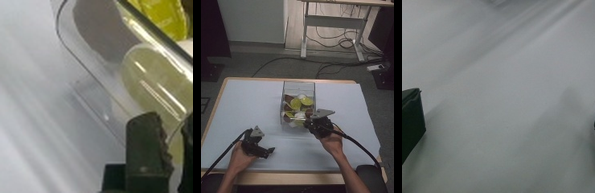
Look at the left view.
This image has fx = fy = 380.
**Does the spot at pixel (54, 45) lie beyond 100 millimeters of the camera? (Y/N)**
Y.

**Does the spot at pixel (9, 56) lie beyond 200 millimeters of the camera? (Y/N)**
Y.

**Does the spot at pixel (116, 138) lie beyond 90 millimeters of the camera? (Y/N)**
Y.

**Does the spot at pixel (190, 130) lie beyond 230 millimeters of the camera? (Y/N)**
N.

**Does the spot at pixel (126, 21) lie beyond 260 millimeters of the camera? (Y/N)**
N.

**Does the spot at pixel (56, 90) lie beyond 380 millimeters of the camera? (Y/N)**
N.

